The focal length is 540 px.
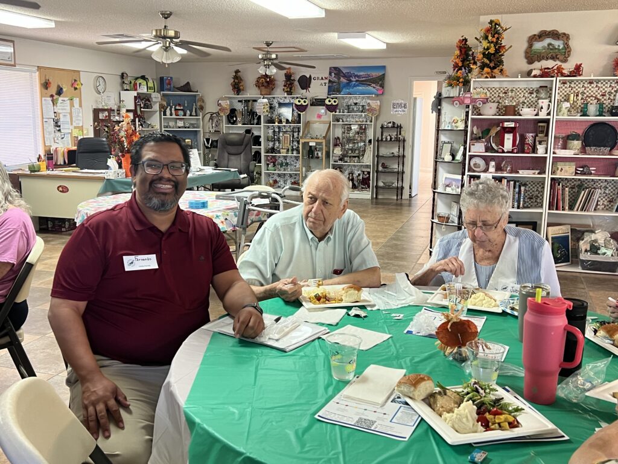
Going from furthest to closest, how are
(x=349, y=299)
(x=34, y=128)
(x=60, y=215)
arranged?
1. (x=34, y=128)
2. (x=60, y=215)
3. (x=349, y=299)

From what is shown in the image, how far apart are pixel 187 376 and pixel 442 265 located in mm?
1342

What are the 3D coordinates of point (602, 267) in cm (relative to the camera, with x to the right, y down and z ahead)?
(314, 38, 579)

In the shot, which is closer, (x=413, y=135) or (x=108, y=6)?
(x=108, y=6)

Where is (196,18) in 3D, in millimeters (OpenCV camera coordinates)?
(-1394, -2641, 6703)

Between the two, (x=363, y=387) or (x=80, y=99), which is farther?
(x=80, y=99)

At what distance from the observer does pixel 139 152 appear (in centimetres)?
216

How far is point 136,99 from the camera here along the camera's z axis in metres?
11.1

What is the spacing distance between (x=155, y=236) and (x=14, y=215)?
3.34ft

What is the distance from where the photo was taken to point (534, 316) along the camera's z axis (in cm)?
131

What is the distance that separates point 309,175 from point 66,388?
182 centimetres

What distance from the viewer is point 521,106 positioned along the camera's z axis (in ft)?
19.6

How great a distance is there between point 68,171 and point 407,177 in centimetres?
673

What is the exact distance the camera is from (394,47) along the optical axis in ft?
31.3

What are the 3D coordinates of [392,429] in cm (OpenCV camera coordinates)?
(19, 44, 121)

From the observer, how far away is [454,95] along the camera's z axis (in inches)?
248

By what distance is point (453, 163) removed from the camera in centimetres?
658

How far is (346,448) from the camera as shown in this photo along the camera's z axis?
45.4 inches

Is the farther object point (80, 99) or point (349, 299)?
point (80, 99)

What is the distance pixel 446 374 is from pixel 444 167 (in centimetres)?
543

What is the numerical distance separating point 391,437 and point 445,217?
5609mm

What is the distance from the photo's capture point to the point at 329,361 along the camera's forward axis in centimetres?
159

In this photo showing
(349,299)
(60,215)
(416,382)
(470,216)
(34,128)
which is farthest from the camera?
(34,128)
